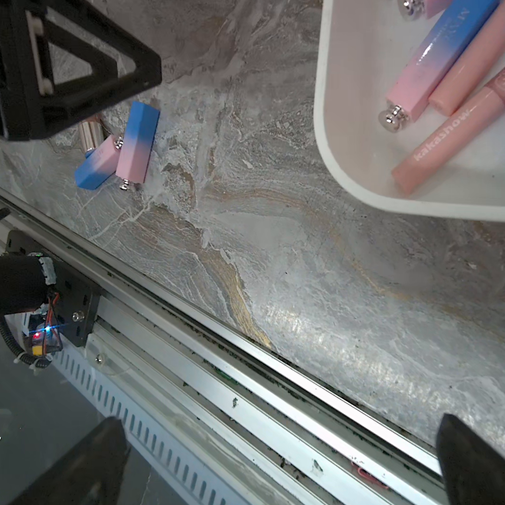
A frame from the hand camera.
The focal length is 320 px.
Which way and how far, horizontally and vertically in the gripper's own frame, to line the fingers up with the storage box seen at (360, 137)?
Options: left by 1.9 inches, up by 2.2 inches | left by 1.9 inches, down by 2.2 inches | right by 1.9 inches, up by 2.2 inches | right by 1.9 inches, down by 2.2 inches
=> right by 1.9 inches, up by 2.2 inches
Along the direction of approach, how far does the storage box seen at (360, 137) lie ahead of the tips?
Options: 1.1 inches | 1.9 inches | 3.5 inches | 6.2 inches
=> 6.2 inches
